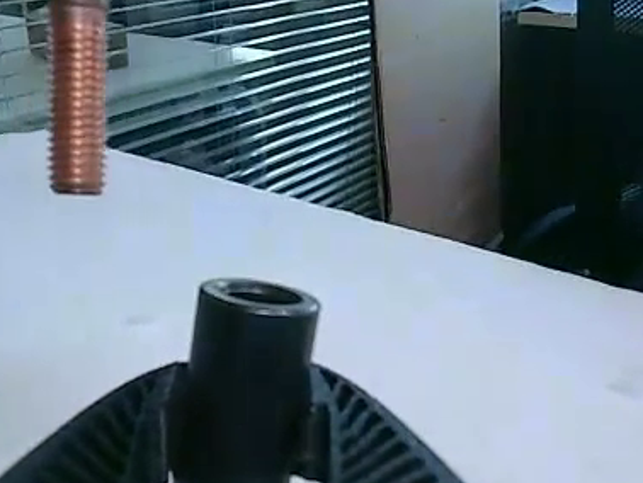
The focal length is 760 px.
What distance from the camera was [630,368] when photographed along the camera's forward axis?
41.1 centimetres

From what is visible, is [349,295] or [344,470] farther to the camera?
[349,295]

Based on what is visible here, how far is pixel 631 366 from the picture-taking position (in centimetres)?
41.3

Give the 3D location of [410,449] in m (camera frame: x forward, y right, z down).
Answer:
(0.107, 0.012, 0.029)

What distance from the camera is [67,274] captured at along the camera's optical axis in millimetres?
506

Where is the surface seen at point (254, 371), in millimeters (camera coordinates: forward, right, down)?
(118, -10, 20)

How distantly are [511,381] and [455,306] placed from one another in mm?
79

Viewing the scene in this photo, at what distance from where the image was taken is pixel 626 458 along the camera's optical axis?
0.343m

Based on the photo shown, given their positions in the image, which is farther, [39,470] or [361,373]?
[361,373]

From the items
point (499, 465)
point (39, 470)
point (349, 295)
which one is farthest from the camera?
point (349, 295)

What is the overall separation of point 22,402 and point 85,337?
6.5 centimetres

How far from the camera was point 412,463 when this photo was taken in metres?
0.104

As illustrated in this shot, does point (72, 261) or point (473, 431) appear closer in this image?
point (473, 431)

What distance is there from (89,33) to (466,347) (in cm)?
33.9

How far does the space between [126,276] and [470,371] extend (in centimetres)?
23.5

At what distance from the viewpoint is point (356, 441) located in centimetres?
10.8

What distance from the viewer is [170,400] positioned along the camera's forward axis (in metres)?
0.120

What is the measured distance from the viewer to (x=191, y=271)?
0.514m

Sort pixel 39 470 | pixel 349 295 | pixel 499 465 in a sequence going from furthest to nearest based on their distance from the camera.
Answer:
1. pixel 349 295
2. pixel 499 465
3. pixel 39 470

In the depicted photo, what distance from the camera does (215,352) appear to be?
4.70 inches

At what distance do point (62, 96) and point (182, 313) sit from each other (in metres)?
0.348

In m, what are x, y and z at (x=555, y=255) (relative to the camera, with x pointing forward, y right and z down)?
(0.872, 0.257, 0.016)

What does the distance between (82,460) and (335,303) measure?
1.225 feet
